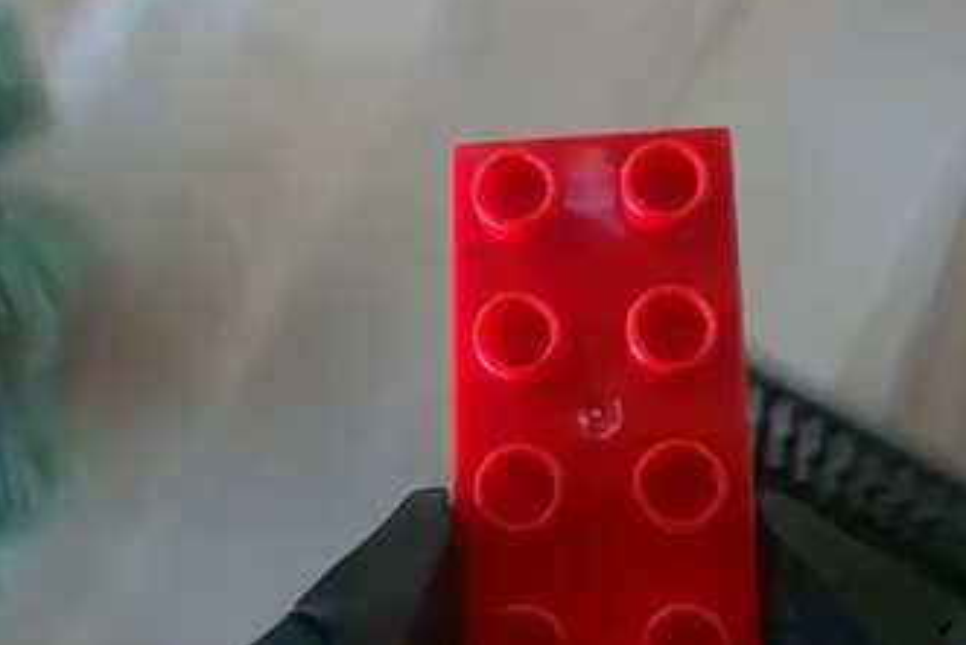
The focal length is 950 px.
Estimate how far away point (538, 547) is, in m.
0.094
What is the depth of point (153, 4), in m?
0.255
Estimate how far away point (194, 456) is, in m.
0.250
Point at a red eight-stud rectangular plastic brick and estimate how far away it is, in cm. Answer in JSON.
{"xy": [602, 488], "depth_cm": 9.4}
